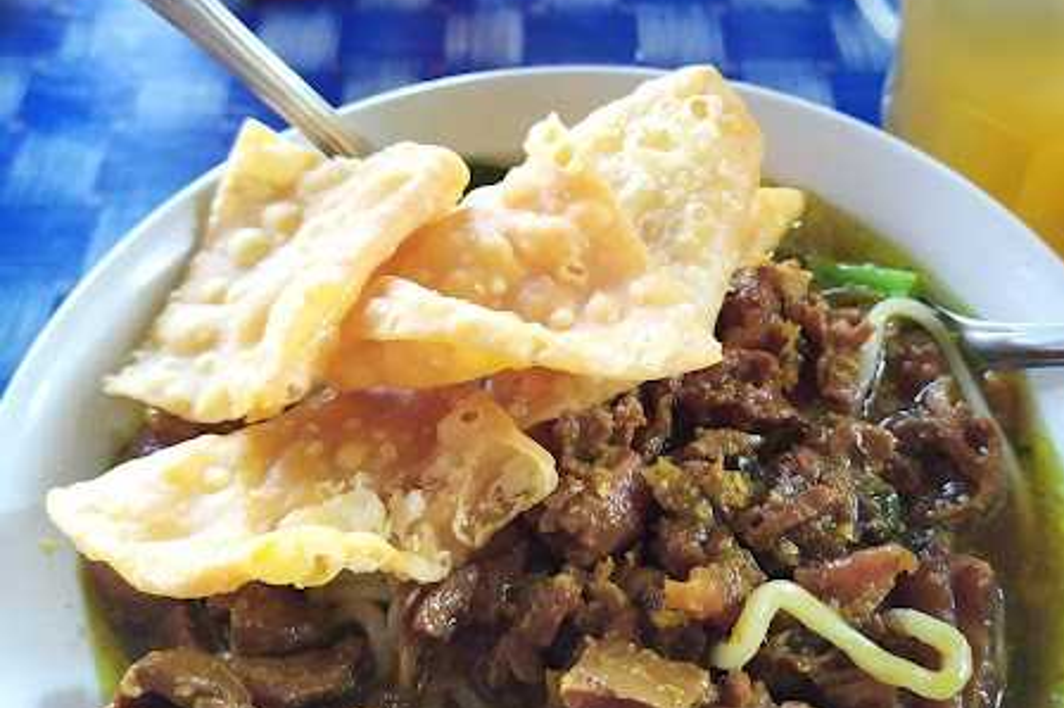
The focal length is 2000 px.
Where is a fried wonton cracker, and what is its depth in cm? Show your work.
Location: (314, 497)
Edge pixels: (62, 531), (552, 459)
Size in the image = sqrt((552 - 62)**2 + (531 - 459)**2) = 495 px
Real size ~ 8.7 cm
Depth = focal length * real size / size in the image = 2000 * 8.7 / 495 = 35.2 cm
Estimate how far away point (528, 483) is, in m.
0.35
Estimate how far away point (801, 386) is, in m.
0.39
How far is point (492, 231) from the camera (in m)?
0.37
